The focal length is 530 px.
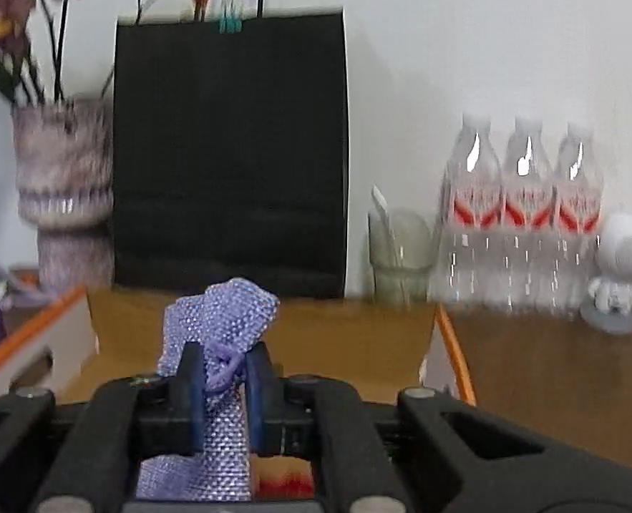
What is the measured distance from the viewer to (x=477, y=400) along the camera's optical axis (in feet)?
1.475

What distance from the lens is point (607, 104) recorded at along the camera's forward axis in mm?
562

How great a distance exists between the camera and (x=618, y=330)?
0.563 m

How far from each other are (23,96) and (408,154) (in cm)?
47.1

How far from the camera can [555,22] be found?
1.771 ft

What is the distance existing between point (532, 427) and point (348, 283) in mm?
319

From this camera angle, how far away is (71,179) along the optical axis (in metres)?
0.558

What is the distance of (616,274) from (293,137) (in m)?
0.411

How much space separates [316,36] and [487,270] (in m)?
0.326

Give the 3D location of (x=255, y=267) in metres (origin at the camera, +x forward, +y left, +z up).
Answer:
(0.561, 0.064, -0.012)

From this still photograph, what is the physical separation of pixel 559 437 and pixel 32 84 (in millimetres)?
635

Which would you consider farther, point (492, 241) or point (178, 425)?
point (492, 241)

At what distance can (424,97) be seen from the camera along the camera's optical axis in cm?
59.4

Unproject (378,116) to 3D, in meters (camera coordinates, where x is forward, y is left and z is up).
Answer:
(0.608, -0.077, 0.162)

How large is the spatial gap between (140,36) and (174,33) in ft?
0.126

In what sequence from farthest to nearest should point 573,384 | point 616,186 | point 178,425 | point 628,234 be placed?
point 616,186 > point 628,234 > point 573,384 > point 178,425

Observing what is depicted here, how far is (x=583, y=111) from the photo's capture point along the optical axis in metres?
0.569

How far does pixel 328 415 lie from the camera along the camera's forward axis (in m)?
0.089

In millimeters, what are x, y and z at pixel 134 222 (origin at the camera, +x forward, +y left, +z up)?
(563, 199, 37)

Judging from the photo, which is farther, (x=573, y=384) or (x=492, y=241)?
(x=492, y=241)

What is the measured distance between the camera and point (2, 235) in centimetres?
73.2

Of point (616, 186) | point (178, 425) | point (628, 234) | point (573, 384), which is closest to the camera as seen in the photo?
point (178, 425)

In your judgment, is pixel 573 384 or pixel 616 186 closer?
pixel 573 384
